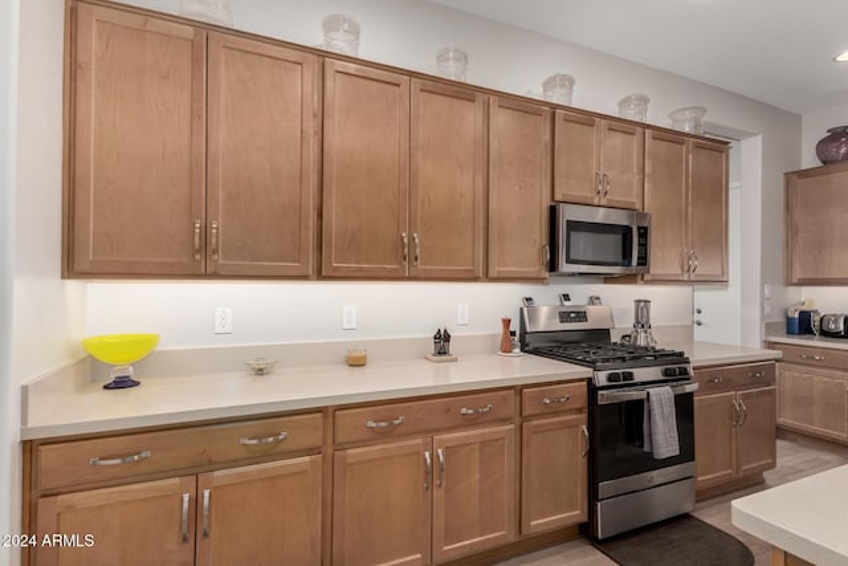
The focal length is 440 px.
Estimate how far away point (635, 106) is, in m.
3.10
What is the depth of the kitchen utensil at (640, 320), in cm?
298.8
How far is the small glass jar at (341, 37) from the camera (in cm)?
221.0
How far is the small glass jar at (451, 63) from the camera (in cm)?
248.6
